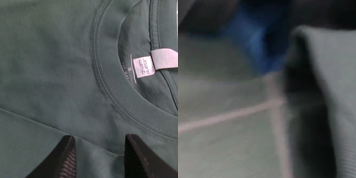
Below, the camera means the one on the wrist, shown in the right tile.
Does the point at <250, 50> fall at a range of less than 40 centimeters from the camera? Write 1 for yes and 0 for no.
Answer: 1
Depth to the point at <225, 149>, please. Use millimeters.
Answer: about 223 millimeters
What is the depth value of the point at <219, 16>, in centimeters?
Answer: about 20.0 centimeters
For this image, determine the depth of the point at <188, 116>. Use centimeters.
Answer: about 22.8 centimeters
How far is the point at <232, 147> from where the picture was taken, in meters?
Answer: about 0.223 meters
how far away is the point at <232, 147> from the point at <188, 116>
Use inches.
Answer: about 1.0 inches
